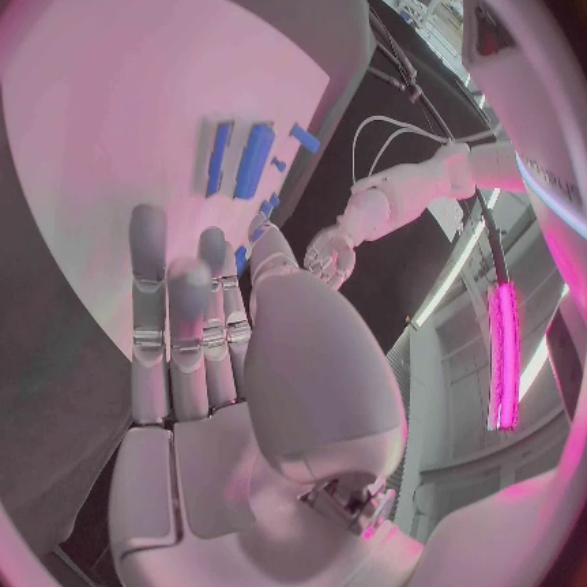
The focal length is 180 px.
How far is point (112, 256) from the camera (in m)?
0.094
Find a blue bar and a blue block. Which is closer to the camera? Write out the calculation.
Blue bar: pixel (224, 131), depth ~ 11.0 cm
Blue block: pixel (255, 154), depth ~ 14.1 cm
Comparison: 11.0 < 14.1
Closer to the camera: blue bar
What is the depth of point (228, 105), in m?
0.109
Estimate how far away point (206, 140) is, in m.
0.115
